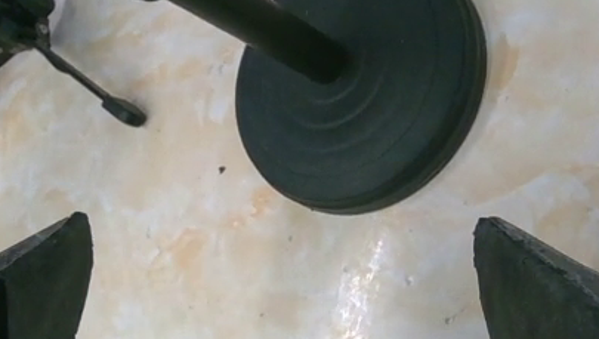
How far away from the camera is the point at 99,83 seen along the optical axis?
1.213 ft

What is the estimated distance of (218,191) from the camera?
0.30 metres

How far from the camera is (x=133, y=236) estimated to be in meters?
0.33

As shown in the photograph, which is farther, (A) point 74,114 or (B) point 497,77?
(A) point 74,114

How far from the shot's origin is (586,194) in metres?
0.20

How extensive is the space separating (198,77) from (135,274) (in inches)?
4.04

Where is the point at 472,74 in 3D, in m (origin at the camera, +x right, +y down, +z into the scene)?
(0.061, -0.033, 0.224)

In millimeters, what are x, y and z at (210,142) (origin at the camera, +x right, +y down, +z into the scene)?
(-42, -13, 307)

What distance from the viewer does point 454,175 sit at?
0.23 meters

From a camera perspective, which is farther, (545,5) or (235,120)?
(235,120)

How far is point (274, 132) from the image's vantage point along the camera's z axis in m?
0.26

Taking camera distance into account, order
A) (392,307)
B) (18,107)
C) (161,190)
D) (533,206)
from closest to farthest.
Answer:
(533,206), (392,307), (161,190), (18,107)

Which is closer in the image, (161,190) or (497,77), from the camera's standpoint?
(497,77)

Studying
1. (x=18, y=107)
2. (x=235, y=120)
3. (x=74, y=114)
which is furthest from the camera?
(x=18, y=107)

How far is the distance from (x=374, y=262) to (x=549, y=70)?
0.305 ft

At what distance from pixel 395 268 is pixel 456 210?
0.102 feet

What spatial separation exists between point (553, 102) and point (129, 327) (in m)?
0.22

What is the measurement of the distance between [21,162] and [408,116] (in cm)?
27.5

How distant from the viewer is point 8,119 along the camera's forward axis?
1.385 feet

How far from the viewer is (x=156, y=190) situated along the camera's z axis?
0.32 metres

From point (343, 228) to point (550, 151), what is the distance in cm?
8.3

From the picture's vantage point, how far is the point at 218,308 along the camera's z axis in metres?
0.28

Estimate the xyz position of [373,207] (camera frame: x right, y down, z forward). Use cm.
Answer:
(2.8, 1.4, 24.4)
